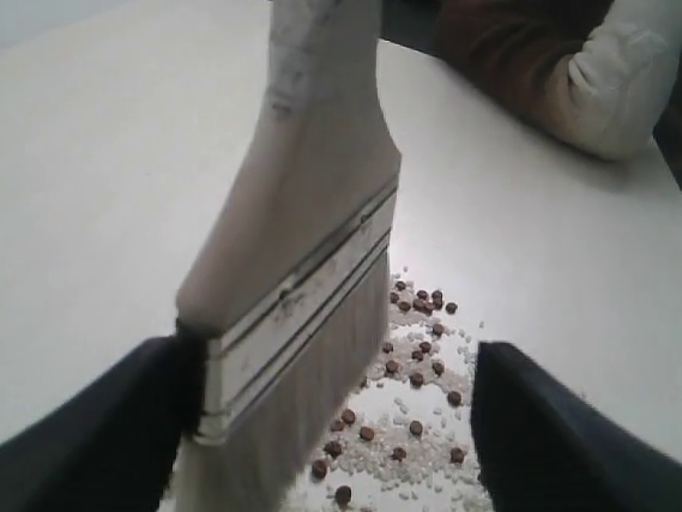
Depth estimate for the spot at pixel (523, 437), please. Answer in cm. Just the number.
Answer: 10
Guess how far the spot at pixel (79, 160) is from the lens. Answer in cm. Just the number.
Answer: 43
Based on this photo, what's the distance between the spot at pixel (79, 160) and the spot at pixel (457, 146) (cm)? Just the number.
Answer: 37
